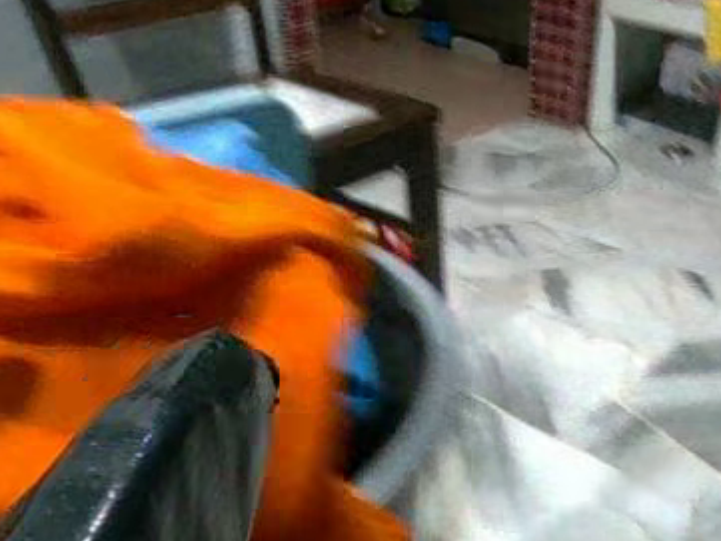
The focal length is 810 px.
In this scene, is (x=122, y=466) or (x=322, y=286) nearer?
(x=122, y=466)

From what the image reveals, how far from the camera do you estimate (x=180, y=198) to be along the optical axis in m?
0.306

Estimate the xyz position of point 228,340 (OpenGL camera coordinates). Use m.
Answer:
(-0.015, -0.009, -0.100)

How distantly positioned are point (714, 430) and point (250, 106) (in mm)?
863

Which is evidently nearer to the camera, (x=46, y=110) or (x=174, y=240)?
(x=174, y=240)

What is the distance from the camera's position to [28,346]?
266 mm

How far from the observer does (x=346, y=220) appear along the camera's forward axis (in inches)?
13.71

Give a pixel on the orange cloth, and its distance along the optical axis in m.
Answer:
(14, 270), 0.265 m

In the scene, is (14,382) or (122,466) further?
(14,382)

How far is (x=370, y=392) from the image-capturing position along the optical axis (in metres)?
0.411

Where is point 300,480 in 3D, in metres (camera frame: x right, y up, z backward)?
(-0.019, -0.068, -0.261)

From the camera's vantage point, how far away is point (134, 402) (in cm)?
7.8

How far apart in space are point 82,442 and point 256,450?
2.8 cm

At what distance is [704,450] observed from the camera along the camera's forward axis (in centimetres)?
110.6

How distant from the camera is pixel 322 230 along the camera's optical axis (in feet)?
1.058

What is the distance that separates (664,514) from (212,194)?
35.60 inches

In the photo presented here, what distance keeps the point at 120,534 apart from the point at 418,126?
1.144 m

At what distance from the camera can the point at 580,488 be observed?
1072 millimetres
